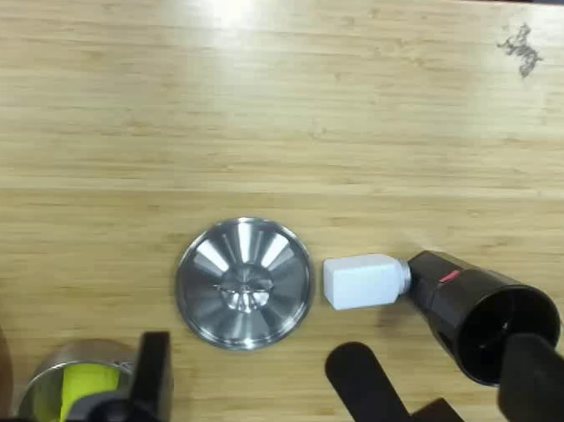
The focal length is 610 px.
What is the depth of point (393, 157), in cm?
50.2
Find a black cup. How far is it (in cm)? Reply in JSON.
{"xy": [460, 302], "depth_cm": 43.7}
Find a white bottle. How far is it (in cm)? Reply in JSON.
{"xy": [363, 280], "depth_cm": 49.9}
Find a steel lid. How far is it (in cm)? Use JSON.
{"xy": [244, 284], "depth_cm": 51.8}
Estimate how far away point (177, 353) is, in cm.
54.0
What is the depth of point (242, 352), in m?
0.546
